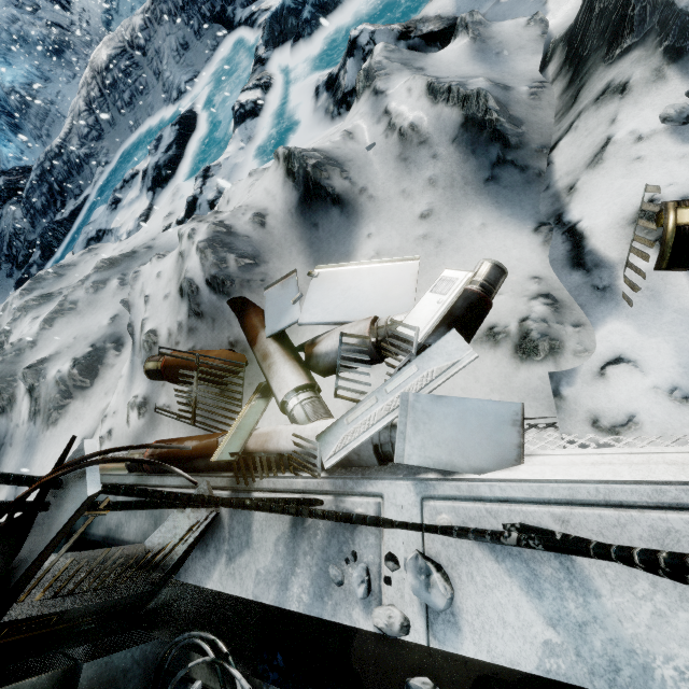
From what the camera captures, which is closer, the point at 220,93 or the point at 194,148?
the point at 194,148

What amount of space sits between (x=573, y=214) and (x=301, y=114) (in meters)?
5.51

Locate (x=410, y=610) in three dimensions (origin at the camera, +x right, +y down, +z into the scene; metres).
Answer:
(0.27, 1.09, 1.41)

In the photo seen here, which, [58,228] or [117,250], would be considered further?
[58,228]

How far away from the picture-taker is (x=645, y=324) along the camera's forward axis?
154 centimetres

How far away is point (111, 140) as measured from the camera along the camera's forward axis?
11.9 m

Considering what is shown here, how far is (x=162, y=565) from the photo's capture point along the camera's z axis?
6.92 ft

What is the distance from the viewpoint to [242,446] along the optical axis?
213 cm

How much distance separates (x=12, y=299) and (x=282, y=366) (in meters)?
9.37

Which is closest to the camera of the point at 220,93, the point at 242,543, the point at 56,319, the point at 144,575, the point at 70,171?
the point at 242,543

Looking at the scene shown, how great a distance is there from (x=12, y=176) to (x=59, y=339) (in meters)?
14.1

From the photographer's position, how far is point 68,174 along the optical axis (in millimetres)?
12391

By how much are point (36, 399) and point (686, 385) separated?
6.65 metres

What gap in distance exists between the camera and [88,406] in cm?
454

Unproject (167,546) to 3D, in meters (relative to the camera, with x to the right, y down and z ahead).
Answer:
(-1.04, 1.18, 2.02)

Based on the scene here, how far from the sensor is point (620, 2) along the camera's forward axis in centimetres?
200

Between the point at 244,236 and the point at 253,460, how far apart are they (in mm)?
2196

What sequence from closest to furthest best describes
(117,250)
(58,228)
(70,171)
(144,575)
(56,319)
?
(144,575), (56,319), (117,250), (58,228), (70,171)

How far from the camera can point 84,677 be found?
1.73 meters

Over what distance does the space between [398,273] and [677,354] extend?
143cm

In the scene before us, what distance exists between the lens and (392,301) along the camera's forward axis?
7.19 ft

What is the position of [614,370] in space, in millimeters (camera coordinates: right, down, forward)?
(1199, 117, 1531)

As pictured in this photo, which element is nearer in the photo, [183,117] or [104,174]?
[183,117]
